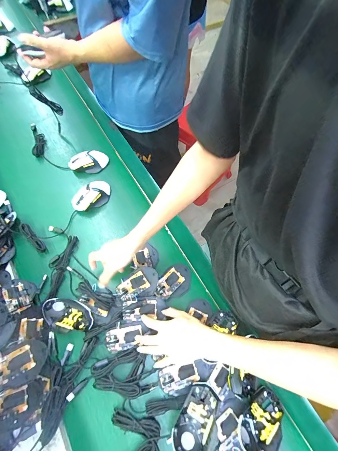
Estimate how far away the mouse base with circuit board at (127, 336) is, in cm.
51.7
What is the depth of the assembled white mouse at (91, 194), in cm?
68.2
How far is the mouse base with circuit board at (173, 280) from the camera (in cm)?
58.6
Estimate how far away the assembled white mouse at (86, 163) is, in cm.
74.0
